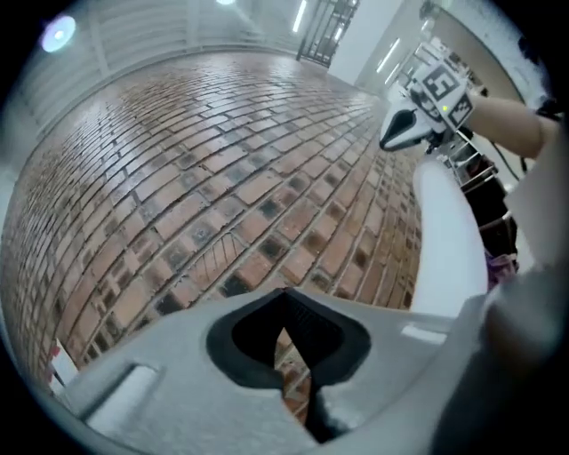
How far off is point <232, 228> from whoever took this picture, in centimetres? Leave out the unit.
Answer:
24.9
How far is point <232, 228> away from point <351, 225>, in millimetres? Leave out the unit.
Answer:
287
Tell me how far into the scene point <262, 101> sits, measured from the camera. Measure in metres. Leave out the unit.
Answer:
0.463
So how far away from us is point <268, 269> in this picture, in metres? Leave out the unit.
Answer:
0.239
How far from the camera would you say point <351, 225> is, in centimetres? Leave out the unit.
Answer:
33.0
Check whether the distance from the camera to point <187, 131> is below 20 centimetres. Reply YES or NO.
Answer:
NO
